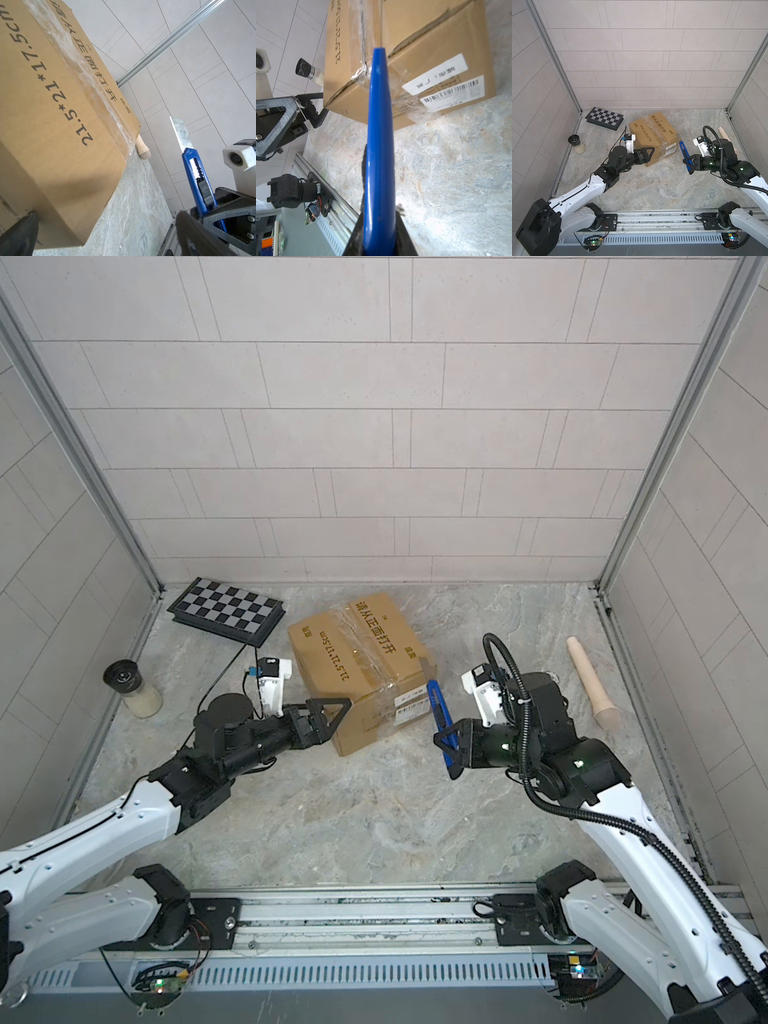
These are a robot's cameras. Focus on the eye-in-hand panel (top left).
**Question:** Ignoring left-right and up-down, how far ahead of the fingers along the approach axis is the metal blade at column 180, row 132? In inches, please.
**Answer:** 5.2 in

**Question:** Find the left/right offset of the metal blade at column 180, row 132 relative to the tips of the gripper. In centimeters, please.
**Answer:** 11.3 cm to the right

